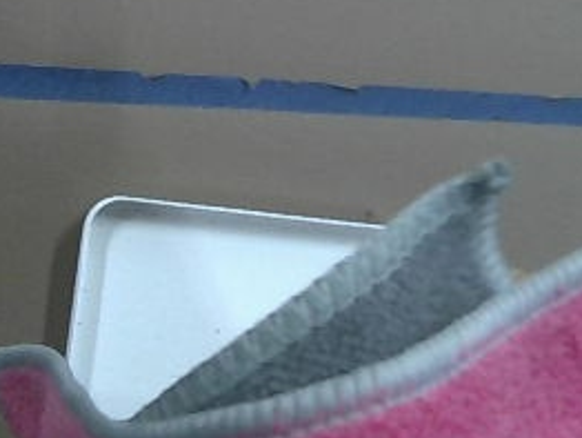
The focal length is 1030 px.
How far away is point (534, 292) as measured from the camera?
0.480ft

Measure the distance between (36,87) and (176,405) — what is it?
0.486 feet

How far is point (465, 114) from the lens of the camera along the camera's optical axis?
342 millimetres

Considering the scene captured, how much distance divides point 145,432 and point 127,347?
172mm

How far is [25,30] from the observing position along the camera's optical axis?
0.294 m

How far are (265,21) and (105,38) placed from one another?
0.164ft

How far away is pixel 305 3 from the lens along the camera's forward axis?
0.321 metres

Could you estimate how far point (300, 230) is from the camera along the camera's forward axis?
325mm

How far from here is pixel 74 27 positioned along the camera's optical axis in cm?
29.9

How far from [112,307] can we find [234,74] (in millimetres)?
80

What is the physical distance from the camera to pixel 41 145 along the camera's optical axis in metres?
0.298

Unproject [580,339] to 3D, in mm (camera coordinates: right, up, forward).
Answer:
(41, -17, 148)

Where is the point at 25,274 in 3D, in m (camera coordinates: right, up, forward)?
(-0.077, -0.016, 0.300)

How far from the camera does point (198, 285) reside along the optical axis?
316 millimetres

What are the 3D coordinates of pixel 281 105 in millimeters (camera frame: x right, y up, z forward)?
(-3, 35, 321)

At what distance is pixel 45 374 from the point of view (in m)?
0.190
